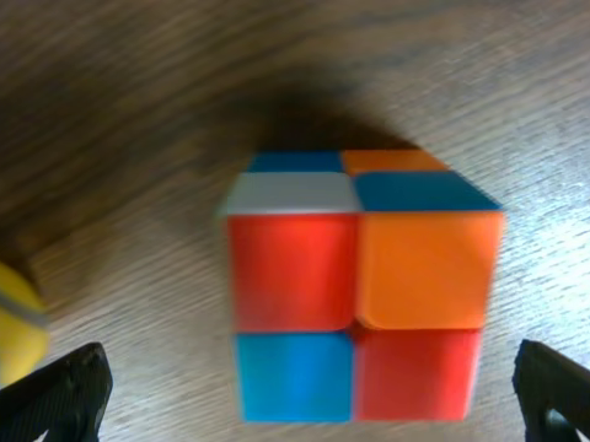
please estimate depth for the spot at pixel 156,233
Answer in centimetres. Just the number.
12.6
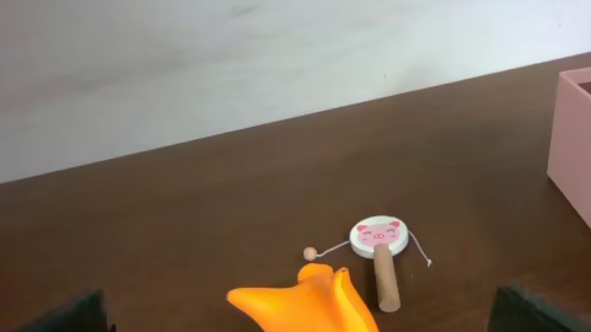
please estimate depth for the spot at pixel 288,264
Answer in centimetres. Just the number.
35.5
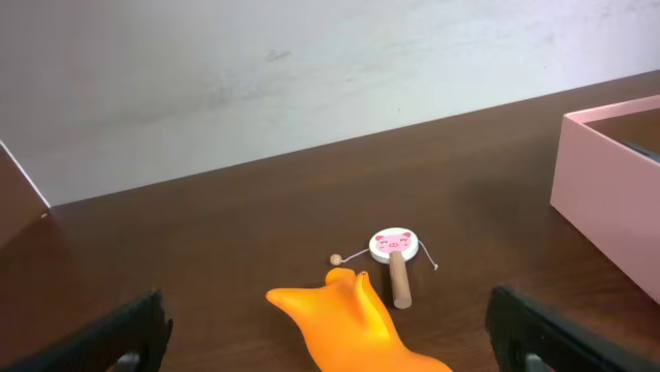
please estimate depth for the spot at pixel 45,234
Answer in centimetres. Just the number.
57.4
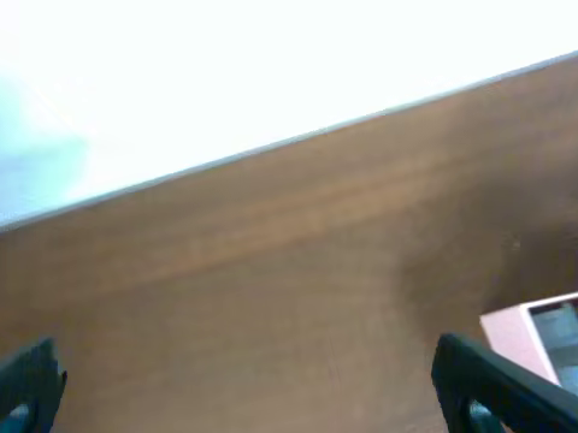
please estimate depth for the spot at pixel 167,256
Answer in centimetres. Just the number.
53.1
